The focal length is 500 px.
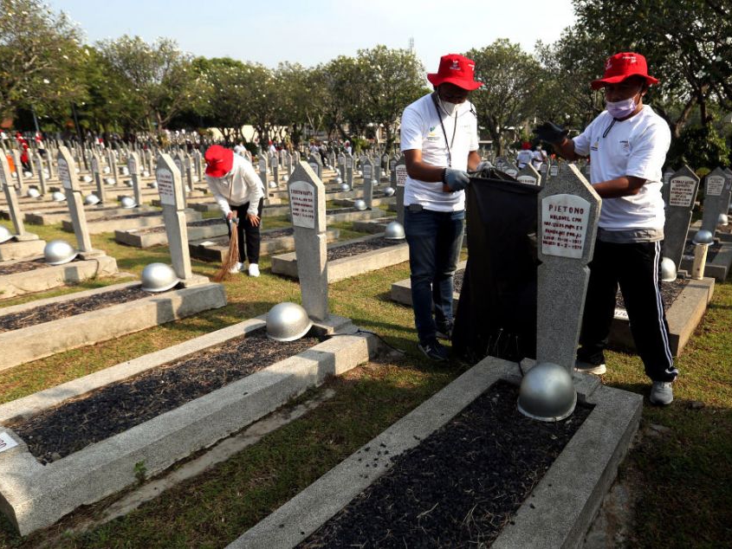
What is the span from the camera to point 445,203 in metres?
4.01

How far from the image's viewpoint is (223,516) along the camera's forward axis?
2.68 meters

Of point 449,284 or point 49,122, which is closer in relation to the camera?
point 449,284

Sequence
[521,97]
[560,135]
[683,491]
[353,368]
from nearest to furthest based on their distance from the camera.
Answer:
[683,491] → [560,135] → [353,368] → [521,97]

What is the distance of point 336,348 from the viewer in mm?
4282

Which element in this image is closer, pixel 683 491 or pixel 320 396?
pixel 683 491

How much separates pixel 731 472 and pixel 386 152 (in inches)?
1296

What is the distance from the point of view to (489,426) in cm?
311

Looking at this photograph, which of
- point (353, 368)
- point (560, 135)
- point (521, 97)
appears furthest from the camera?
point (521, 97)

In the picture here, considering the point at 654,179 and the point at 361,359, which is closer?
the point at 654,179

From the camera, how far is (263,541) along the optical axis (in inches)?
87.0

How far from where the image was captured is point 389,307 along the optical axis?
6129 mm

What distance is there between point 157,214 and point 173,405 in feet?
29.0

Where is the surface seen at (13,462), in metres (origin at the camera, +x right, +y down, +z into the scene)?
(-1.96, 1.05, 2.71)

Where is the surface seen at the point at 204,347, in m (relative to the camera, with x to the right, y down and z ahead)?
(-1.40, 0.63, 4.28)

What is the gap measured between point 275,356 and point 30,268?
444 cm

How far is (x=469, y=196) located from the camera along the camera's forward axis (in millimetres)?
3815

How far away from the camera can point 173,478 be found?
117 inches

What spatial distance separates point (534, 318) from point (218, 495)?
8.37 feet

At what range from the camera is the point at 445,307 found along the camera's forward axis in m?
4.78

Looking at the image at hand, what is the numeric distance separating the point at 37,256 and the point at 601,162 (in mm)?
7291

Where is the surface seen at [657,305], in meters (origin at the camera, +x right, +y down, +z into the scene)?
(1.94, 0.21, 3.46)

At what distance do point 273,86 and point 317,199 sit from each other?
41798mm
